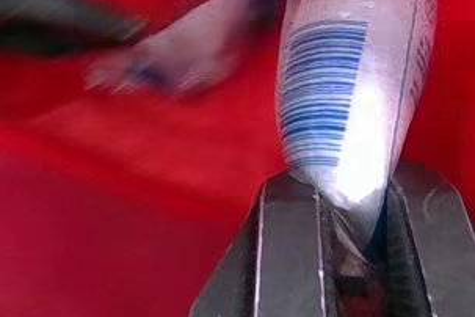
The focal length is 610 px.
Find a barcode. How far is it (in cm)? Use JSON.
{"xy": [325, 51], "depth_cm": 8.5}
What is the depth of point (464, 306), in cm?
6.3
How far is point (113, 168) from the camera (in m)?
0.126
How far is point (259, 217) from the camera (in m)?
0.074
